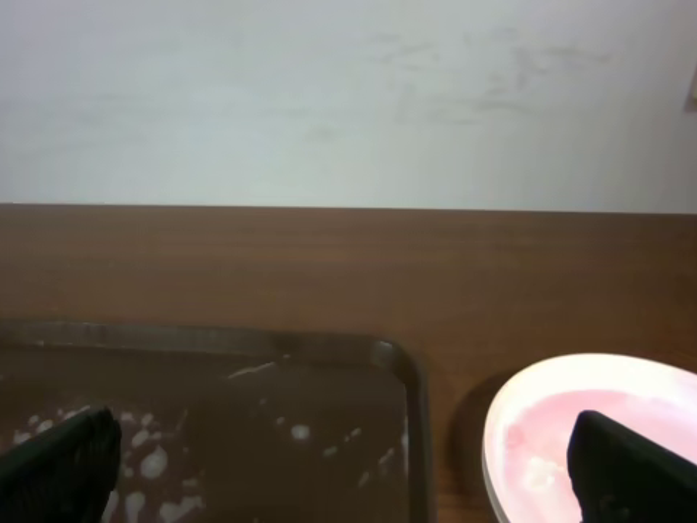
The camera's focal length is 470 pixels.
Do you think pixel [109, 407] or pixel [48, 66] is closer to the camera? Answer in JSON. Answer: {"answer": "pixel [109, 407]"}
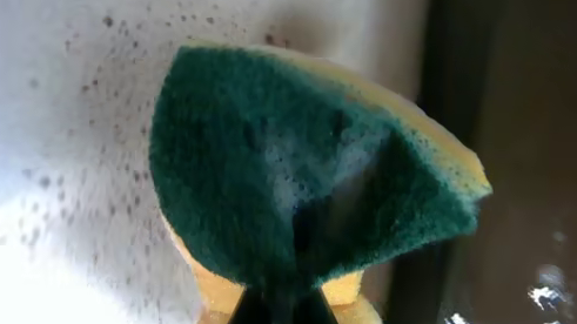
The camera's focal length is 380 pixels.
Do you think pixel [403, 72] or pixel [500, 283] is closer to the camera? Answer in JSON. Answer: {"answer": "pixel [403, 72]"}
